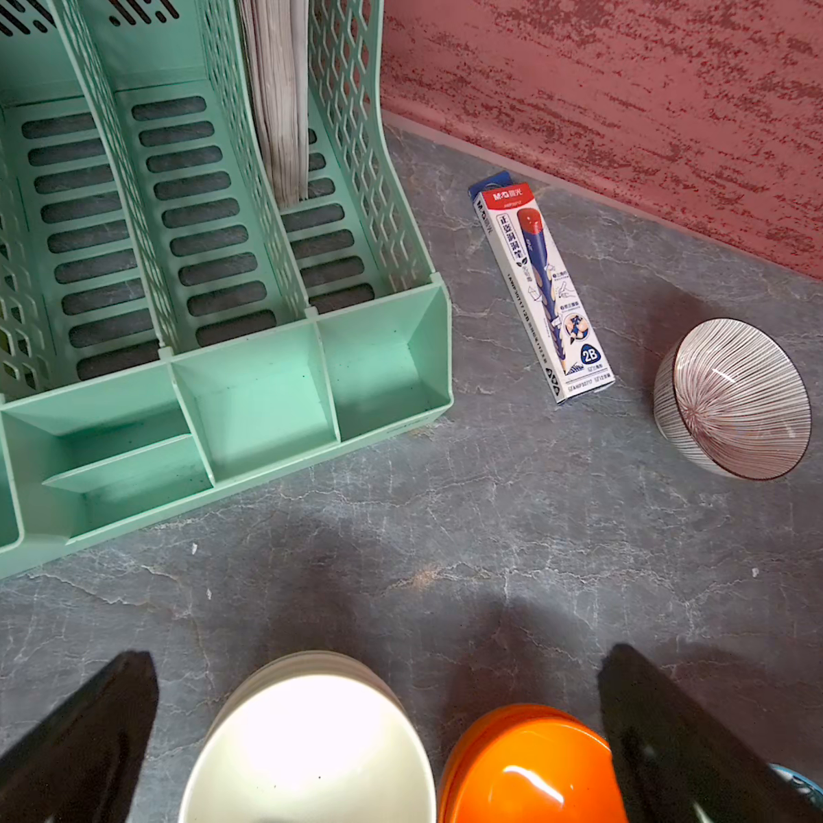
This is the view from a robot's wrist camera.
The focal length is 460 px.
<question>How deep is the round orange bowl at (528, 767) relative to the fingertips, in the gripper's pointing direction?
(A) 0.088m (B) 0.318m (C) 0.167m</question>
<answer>A</answer>
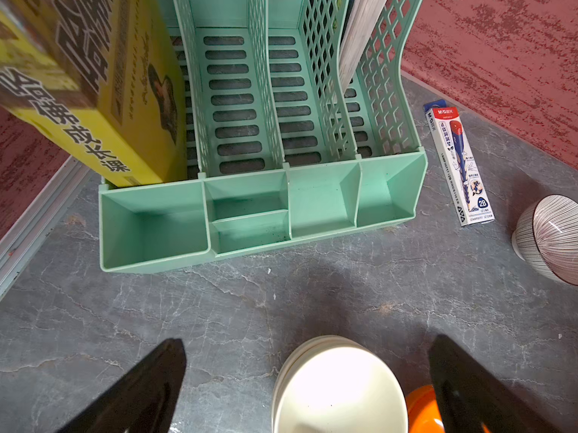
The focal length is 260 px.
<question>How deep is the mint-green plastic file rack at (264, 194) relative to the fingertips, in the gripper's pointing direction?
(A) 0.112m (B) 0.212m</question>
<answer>B</answer>
